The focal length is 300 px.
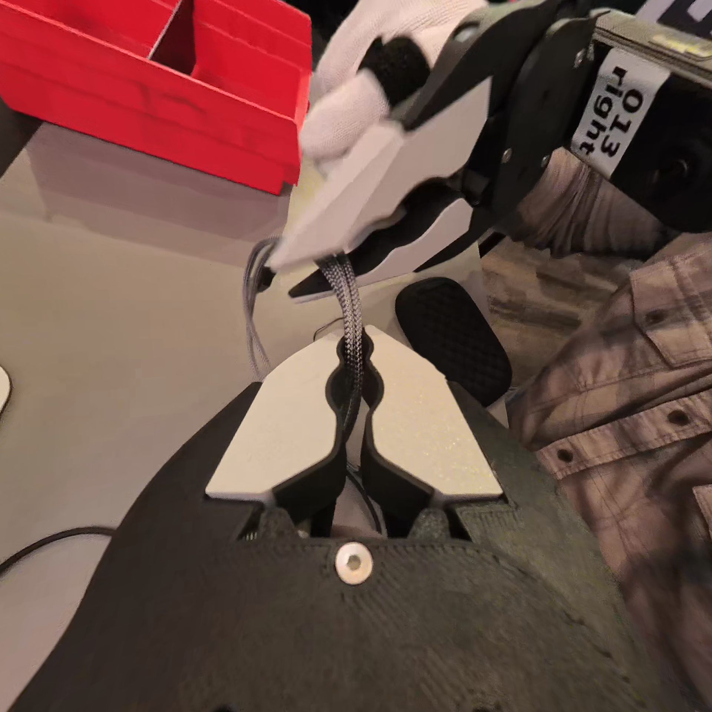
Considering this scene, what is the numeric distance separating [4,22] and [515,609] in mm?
460

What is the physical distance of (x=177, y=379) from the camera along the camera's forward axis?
26.8 centimetres

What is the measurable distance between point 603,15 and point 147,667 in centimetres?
24.8

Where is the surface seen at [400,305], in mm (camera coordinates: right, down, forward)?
(57, -66, 384)

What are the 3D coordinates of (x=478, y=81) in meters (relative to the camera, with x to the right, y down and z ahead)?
(0.042, -0.095, 0.103)

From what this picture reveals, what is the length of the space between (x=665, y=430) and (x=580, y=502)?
95mm

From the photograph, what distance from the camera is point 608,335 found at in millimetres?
326

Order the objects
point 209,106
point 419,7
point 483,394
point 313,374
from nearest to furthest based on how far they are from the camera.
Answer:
1. point 313,374
2. point 419,7
3. point 209,106
4. point 483,394

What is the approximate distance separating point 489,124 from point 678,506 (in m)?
0.318

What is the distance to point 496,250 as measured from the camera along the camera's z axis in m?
1.838

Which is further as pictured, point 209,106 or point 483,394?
point 483,394

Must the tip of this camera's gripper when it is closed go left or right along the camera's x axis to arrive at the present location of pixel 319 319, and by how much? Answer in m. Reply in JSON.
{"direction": "left", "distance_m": 0.043}

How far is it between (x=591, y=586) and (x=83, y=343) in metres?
0.339

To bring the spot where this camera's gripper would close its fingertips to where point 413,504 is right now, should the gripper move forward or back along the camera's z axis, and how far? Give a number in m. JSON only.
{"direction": "back", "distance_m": 0.076}

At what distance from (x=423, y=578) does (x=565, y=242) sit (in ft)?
1.481

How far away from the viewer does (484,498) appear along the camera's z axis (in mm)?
62

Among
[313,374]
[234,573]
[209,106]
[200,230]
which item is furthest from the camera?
[200,230]

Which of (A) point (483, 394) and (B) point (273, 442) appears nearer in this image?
(B) point (273, 442)

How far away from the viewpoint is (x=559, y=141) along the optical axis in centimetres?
15.1

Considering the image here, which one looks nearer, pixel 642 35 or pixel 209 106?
pixel 642 35

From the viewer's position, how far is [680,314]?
0.900 ft

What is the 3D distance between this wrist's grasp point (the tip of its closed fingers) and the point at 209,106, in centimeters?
30.1

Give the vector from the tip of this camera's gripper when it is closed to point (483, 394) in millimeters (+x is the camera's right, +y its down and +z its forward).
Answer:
(158, 58, 230)

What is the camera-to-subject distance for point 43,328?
0.245m

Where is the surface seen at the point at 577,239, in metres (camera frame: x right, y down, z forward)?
(0.272, -0.143, 0.367)

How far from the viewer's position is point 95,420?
0.774 ft

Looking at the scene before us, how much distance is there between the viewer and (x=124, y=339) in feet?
0.865
